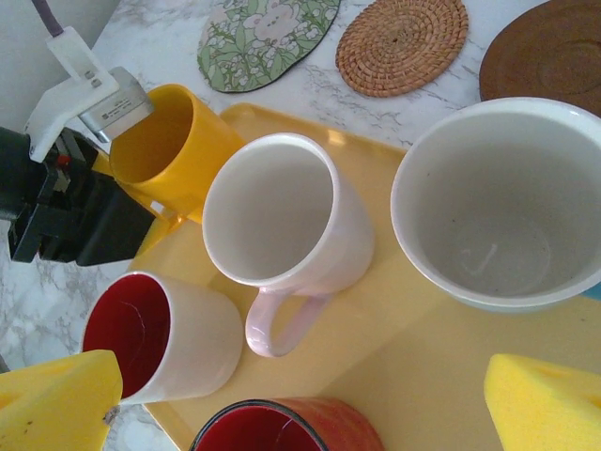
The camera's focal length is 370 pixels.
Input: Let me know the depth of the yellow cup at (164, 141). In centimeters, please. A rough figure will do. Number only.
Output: 29
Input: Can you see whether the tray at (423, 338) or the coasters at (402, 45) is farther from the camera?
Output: coasters
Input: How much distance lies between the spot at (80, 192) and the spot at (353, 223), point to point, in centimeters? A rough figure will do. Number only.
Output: 18
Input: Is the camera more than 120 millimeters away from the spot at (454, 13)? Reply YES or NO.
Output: YES.
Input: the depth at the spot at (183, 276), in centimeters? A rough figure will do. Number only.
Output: 33
